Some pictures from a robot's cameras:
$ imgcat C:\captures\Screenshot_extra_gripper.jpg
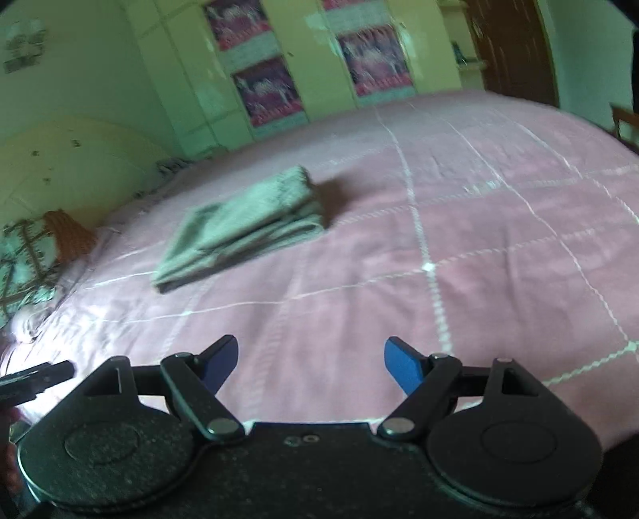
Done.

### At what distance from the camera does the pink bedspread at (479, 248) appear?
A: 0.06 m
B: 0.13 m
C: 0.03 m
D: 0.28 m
D

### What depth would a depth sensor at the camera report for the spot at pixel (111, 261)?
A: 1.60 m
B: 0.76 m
B

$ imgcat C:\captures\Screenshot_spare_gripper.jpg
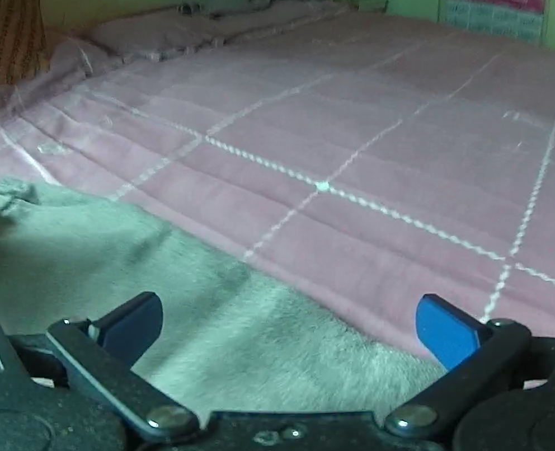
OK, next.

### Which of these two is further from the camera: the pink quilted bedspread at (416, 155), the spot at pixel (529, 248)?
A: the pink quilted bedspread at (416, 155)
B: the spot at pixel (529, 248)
A

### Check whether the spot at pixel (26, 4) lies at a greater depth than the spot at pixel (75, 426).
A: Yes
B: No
A

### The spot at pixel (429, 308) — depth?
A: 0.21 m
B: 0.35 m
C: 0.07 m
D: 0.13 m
D

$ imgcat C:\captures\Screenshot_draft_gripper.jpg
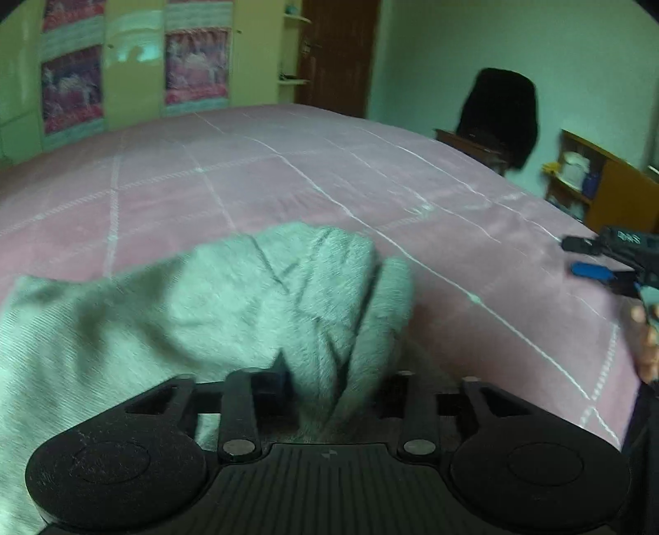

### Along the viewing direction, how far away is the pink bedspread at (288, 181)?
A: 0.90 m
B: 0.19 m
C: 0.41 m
C

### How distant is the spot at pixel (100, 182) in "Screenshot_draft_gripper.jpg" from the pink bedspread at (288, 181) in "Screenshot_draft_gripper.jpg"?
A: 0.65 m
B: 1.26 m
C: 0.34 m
C

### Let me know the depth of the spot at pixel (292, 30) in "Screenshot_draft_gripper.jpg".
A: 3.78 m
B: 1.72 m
B

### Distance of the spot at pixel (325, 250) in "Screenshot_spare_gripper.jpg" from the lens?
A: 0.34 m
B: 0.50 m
A

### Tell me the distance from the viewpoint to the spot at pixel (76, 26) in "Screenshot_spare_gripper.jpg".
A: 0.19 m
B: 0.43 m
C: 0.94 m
C

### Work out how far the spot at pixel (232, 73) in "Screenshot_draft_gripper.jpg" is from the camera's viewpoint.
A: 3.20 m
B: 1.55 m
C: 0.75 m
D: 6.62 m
B

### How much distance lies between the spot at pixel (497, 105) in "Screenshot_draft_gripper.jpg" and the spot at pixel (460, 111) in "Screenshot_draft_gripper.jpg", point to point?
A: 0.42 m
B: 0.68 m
A

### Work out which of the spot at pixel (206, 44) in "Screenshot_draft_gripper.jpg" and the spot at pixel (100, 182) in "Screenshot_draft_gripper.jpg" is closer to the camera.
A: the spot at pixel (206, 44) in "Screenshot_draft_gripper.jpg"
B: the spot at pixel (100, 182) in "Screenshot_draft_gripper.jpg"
B

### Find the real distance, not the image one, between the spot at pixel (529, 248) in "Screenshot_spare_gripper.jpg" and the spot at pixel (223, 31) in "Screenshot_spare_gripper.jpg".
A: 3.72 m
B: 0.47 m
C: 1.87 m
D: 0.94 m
D

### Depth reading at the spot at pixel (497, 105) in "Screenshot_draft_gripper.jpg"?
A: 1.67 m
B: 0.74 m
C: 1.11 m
A

